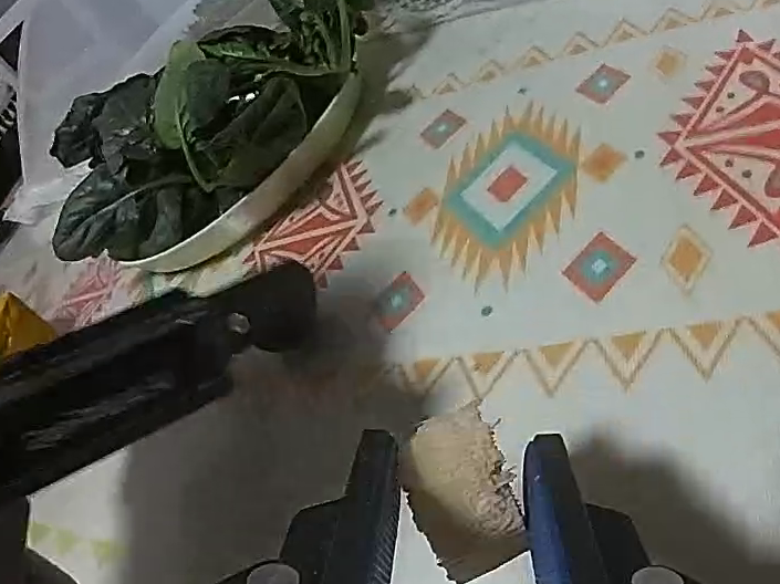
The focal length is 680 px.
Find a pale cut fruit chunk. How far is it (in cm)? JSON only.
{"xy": [459, 492], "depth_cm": 11.3}
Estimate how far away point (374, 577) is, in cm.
8.4
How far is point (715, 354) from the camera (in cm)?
16.2
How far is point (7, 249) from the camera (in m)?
0.536
